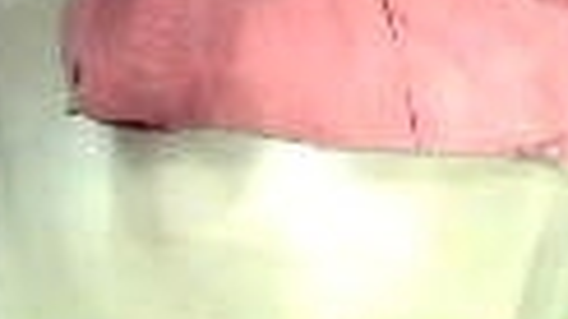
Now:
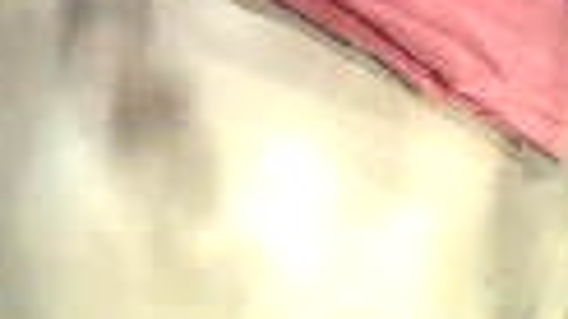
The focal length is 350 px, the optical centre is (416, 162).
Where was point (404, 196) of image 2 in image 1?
[331, 277]
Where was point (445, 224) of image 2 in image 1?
[390, 292]
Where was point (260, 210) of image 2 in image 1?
[173, 317]
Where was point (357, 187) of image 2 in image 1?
[272, 279]
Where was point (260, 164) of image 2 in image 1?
[160, 276]
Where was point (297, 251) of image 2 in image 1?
out of view
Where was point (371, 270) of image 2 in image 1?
out of view
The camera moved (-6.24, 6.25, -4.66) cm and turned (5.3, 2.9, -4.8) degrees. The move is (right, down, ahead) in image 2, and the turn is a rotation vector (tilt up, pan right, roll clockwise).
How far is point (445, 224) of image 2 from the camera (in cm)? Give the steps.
Match in image 1: (390, 292)
Lens distortion: small
Corrected for the turn = (390, 292) rotated by (-5.3, -2.9, 4.8) degrees = (358, 328)
Shift in y = 328 - 224 = 104 px
Pixels from centre = 328 - 162 = 166 px
Depth = (focal length × move down - pixels from centre × move ahead) / shift = (350 × 6.25 - 166 × (-4.66)) / 104 = (2187.5 - (-773.56)) / 104 = 2961.06 / 104 = 28.5 cm
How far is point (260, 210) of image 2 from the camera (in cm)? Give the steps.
Match in image 1: (173, 317)
Lens distortion: too large to triangulate
Estimated depth ≈ 19.4 cm
